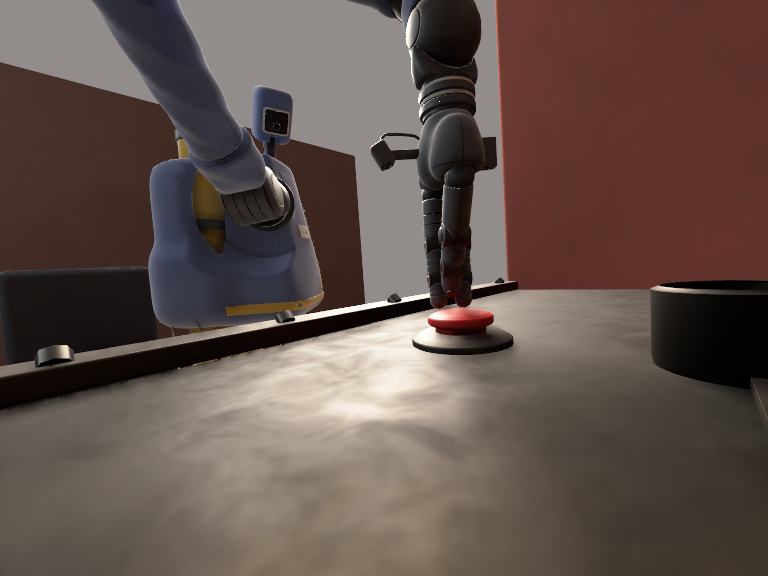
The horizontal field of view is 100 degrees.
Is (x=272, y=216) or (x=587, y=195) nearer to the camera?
(x=272, y=216)

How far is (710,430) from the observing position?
0.15 m

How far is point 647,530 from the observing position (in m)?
0.10

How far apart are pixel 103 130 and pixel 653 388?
3340 mm

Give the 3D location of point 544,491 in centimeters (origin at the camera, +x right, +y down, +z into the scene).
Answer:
(6.1, 7.7, 12.2)

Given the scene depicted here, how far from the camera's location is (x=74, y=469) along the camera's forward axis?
15.8cm

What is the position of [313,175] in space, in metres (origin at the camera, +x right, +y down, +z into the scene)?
(-0.801, -1.278, 3.648)

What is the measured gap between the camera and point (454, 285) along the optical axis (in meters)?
0.37

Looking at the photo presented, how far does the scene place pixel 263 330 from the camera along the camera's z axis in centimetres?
39.5

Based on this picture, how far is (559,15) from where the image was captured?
1.15 metres

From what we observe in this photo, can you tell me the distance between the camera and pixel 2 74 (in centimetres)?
202.2

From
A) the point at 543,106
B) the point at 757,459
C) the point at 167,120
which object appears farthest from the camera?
the point at 167,120

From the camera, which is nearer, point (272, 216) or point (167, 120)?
point (272, 216)

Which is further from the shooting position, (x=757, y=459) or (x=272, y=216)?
(x=272, y=216)

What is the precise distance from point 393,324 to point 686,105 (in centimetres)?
114.9

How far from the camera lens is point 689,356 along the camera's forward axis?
8.52 inches

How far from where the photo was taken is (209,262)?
0.87 metres

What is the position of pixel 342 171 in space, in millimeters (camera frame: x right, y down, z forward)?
(-510, -1431, 3945)

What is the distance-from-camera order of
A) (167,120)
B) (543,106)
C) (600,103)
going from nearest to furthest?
(600,103) < (543,106) < (167,120)

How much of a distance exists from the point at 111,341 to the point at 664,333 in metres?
2.14

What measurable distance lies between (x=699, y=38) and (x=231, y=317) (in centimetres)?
154.1

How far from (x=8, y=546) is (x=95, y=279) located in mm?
1980

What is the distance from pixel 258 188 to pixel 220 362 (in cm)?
54.0
